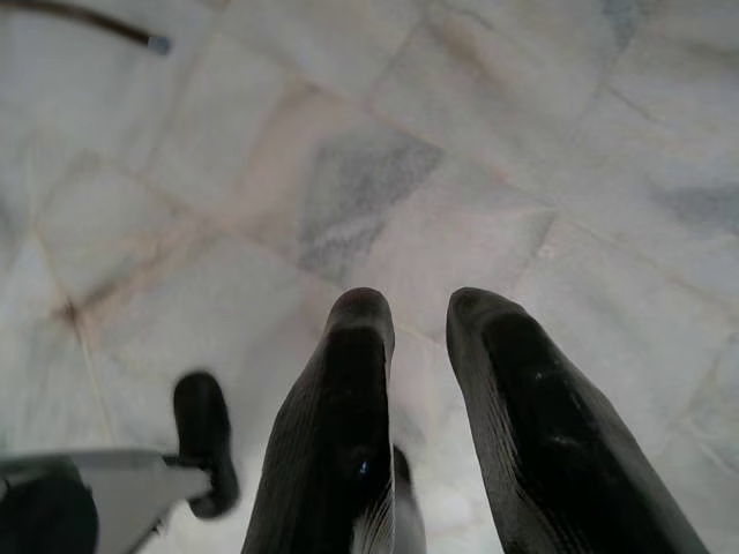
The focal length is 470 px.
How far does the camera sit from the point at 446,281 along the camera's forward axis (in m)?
0.657

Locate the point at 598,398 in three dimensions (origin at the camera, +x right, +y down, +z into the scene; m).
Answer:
(0.033, 0.018, 0.066)

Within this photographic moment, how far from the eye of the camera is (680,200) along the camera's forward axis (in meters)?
0.653

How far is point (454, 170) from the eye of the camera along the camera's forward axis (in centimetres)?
67.5

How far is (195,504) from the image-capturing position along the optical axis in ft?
1.822

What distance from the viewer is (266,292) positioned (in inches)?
26.46

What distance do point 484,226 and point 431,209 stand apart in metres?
0.079

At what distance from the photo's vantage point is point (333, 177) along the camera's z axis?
0.685 meters

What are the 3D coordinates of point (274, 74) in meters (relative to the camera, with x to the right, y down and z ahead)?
(-0.146, -0.303, 0.712)

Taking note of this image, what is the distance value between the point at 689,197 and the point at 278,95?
61.4 cm

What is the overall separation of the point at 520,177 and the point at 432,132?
14.3 centimetres

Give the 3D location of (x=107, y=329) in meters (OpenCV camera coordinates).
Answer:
(-0.385, 0.085, 0.682)

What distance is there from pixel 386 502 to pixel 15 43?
1.085 m

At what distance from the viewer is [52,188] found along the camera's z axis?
72.4cm

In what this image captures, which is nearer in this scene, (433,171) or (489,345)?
(489,345)

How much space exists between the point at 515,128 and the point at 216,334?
0.526 meters

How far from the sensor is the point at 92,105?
0.756 meters

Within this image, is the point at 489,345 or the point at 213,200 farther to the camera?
the point at 213,200

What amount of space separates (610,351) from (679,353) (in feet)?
0.306

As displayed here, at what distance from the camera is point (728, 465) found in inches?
24.25

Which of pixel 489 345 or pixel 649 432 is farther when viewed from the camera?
pixel 649 432
